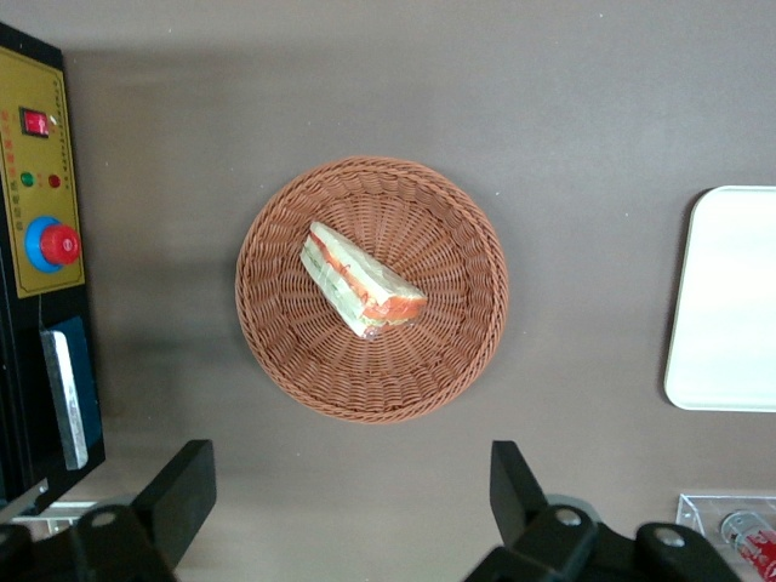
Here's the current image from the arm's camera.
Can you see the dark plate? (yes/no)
No.
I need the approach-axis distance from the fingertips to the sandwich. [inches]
11.4 in.
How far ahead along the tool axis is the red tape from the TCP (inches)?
Red tape not visible.
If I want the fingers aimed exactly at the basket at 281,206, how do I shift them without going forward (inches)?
Left 3.9 in; up 3.6 in.
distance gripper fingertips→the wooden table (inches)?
Not found.
